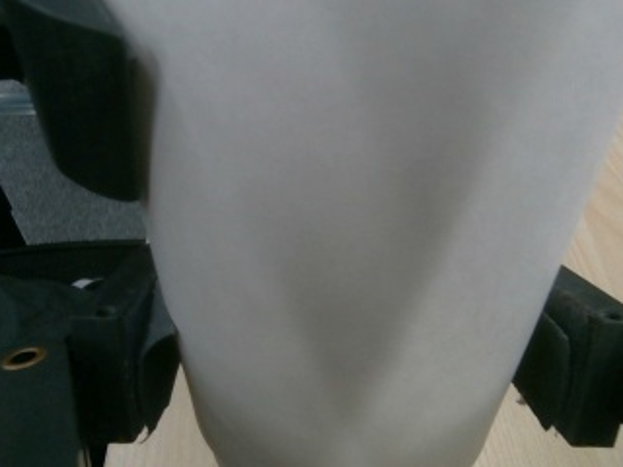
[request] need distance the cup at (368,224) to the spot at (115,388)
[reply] About 0.049 m
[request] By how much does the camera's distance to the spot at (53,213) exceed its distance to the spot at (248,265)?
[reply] About 0.879 m
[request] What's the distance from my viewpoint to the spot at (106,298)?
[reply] About 0.069 m
